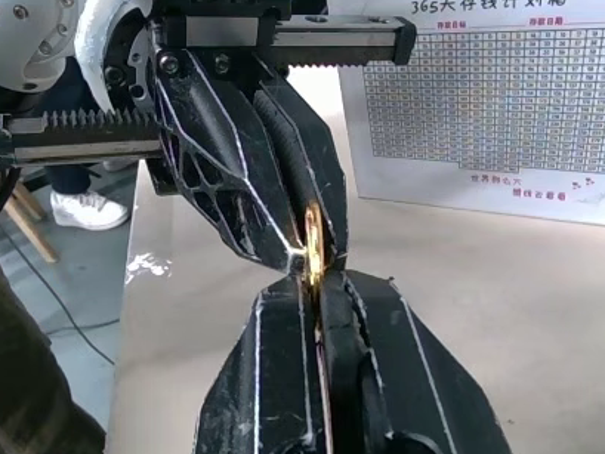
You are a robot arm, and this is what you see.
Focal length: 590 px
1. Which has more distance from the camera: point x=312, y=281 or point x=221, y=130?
point x=221, y=130
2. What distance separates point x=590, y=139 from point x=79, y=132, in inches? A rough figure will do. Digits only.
10
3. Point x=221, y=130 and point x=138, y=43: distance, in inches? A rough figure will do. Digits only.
2
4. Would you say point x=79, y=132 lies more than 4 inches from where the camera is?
Yes
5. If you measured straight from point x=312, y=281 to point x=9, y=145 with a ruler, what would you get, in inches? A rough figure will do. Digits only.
4
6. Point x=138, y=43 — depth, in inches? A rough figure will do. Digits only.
6
